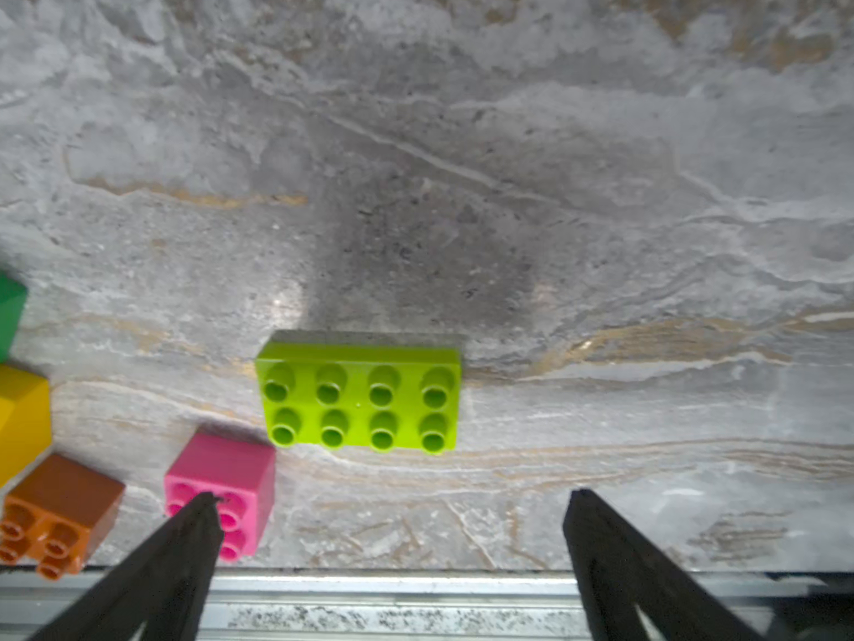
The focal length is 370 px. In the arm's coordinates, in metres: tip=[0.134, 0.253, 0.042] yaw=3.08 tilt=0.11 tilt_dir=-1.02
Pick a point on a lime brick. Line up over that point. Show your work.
Lime brick: pixel (342, 395)
Spot straight below the gripper: (406, 435)
Offset right in the image ≈ -0.019 m
Offset up in the image ≈ 0.016 m
Image right, in the arm's axes = (cos(yaw), sin(yaw)) = (cos(3.08), sin(3.08)) = (-0.998, 0.062)
Image up, in the arm's axes = (-sin(yaw), cos(yaw)) = (-0.062, -0.998)
Move = offset right × image right + offset up × image up = -0.019 × (-0.998, 0.062) + 0.016 × (-0.062, -0.998) = (0.018, -0.017) m
Target = tip + move = (0.134, 0.253) + (0.018, -0.017) = (0.152, 0.236) m
Length of the move = √(0.018² + (-0.017)²) = 0.025 m
Already lined up (within 0.02 m)? 0.025 ≥ 0.02, so no
